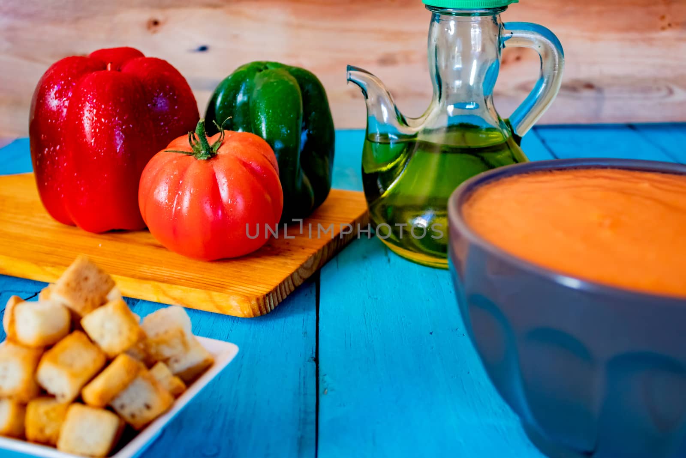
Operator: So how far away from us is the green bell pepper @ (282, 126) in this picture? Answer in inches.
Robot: About 23.8 in
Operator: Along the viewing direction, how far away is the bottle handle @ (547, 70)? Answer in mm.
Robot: About 574 mm
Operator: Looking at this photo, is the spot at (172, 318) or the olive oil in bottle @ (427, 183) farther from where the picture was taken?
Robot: The olive oil in bottle @ (427, 183)
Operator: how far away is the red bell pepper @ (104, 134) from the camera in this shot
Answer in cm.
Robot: About 58.4 cm
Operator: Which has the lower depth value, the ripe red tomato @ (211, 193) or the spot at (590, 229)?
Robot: The spot at (590, 229)
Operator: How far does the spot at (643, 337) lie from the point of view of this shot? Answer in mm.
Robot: About 360 mm
